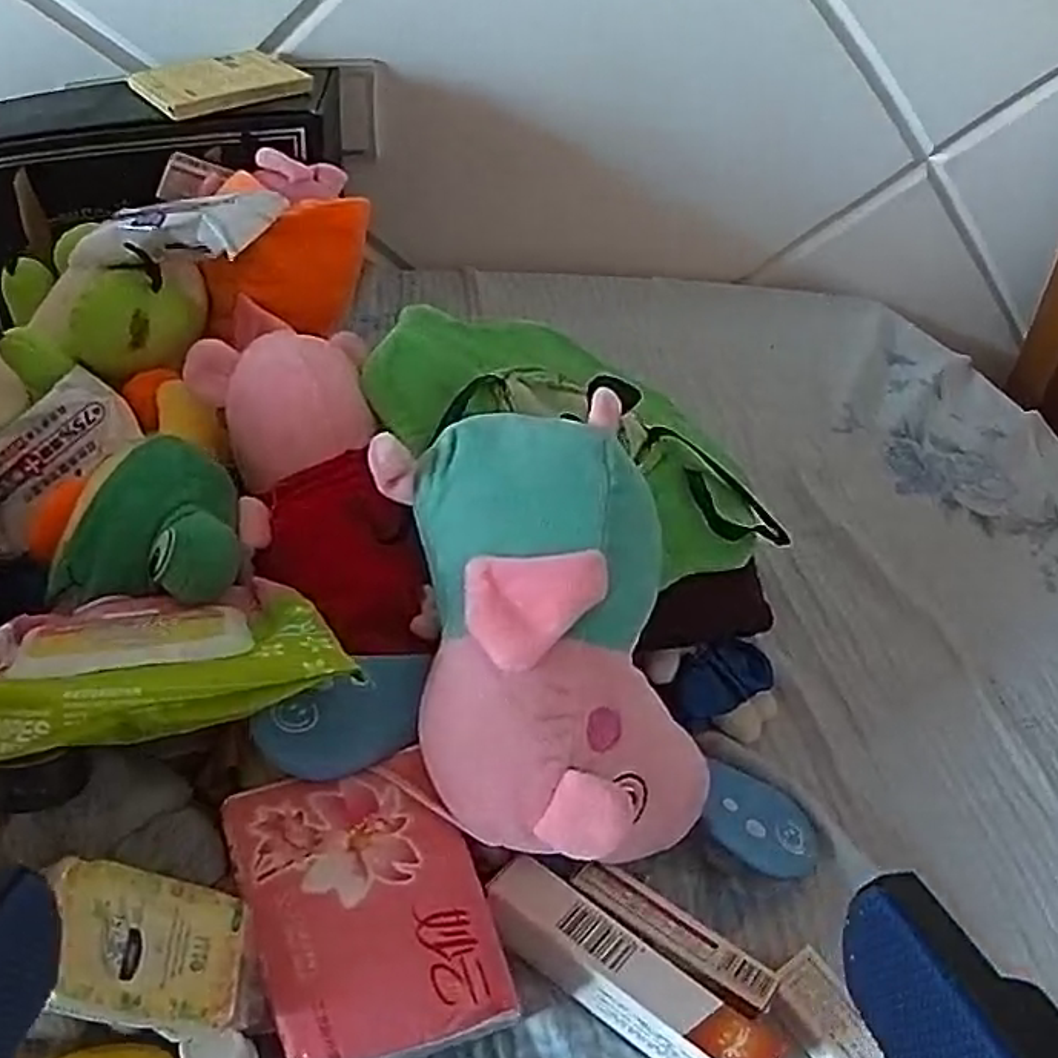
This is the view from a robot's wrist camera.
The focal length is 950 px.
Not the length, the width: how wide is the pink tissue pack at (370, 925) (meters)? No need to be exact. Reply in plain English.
In reality, the pink tissue pack at (370, 925) is 0.09 meters wide.

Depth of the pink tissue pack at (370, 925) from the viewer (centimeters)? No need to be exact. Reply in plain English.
The depth of the pink tissue pack at (370, 925) is 34 centimeters.

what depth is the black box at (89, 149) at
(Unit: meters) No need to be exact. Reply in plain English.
In this image, the depth of the black box at (89, 149) is roughly 0.55 meters.

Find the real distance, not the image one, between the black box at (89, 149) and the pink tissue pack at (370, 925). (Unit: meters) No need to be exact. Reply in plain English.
Going straight from the black box at (89, 149) to the pink tissue pack at (370, 925) covers 0.52 meters.

